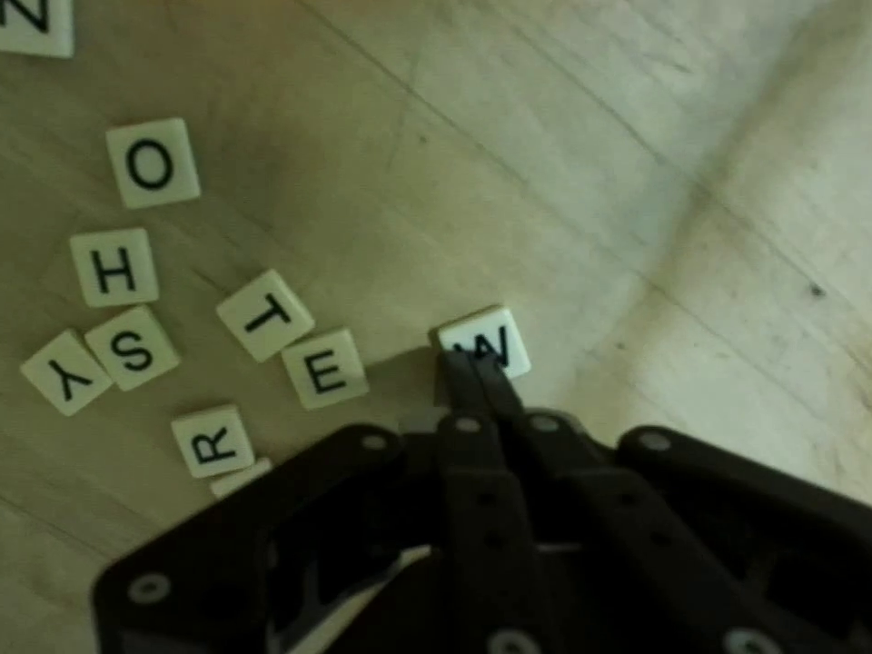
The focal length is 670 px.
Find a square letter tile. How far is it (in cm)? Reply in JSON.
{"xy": [267, 316], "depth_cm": 17.1}
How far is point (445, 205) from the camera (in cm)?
16.0
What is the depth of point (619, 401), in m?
0.176
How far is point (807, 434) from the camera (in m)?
0.177
